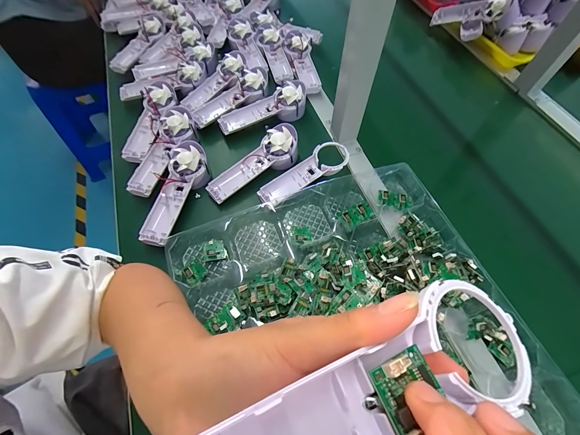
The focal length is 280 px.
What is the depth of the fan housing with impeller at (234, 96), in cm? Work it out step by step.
Edges: (192, 115), (267, 76)
True size ≈ 16.6 cm
Size in pixels = sqrt((267 - 192)^2 + (115 - 76)^2) = 85 px
Depth = focal length * true size / size in pixels = 280 * 16.6 / 85 = 54.7 cm
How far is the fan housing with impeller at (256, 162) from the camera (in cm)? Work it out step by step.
Edges: (206, 187), (297, 139)
True size ≈ 17.9 cm
Size in pixels = sqrt((297 - 206)^2 + (187 - 139)^2) = 103 px
Depth = focal length * true size / size in pixels = 280 * 17.9 / 103 = 48.7 cm
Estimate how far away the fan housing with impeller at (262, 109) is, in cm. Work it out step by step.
Edges: (222, 133), (305, 88)
True size ≈ 18.0 cm
Size in pixels = sqrt((305 - 222)^2 + (133 - 88)^2) = 94 px
Depth = focal length * true size / size in pixels = 280 * 18.0 / 94 = 53.6 cm
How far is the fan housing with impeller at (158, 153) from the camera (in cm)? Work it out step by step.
Edges: (187, 109), (142, 197)
True size ≈ 16.9 cm
Size in pixels = sqrt((187 - 142)^2 + (197 - 109)^2) = 99 px
Depth = focal length * true size / size in pixels = 280 * 16.9 / 99 = 47.8 cm
